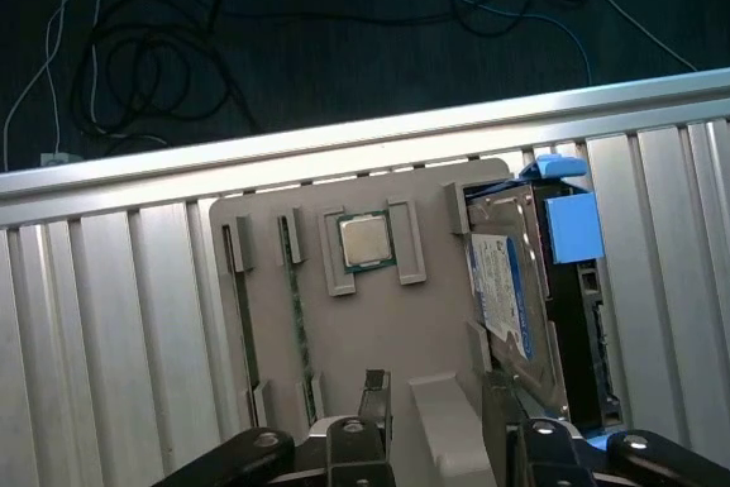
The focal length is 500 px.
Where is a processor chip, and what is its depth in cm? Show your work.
Pixel: (367, 244)
Endpoints: (361, 214), (370, 269)
Apparent span = √((370 - 361)² + (269 - 214)²) = 56 px
True span ≈ 3.7 cm
Distance from the camera = focal length × true span / apparent span = 500 × 3.7 / 56 = 33.0 cm
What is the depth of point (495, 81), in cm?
121.5
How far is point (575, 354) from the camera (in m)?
0.197
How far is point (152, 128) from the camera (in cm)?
116.7
